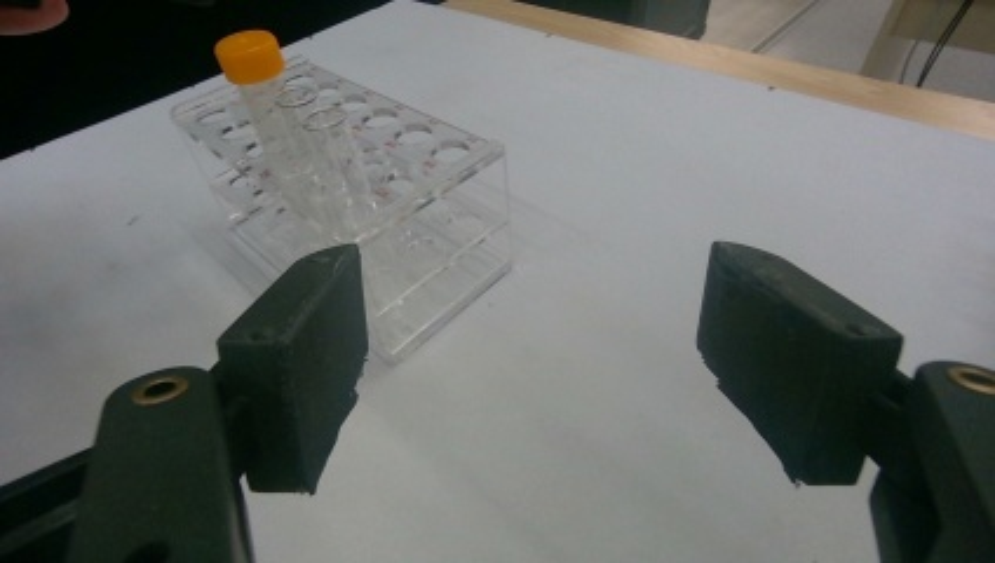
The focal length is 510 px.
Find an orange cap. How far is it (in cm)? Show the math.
Location: (247, 52)
Opposite edges: (220, 65), (277, 49)
Size in the image = √((277 - 220)² + (65 - 49)²) = 59 px
Actual size ≈ 2.0 cm
Depth = focal length × actual size / size in the image = 510 × 2.0 / 59 = 17.3 cm
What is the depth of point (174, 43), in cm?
55.5
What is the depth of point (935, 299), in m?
0.23
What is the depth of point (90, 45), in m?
0.50
